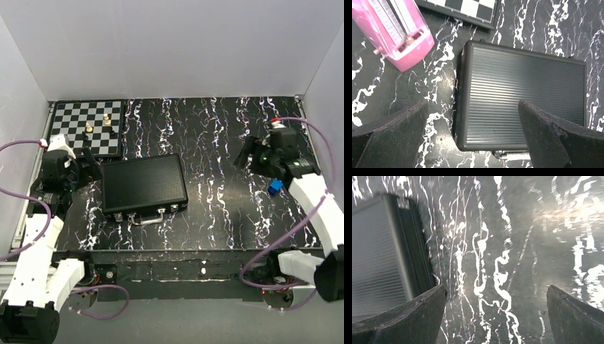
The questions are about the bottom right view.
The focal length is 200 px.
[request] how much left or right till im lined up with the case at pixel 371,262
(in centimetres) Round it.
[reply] 21 cm left.
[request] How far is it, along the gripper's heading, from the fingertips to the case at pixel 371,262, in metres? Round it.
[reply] 0.14 m along the approach axis.
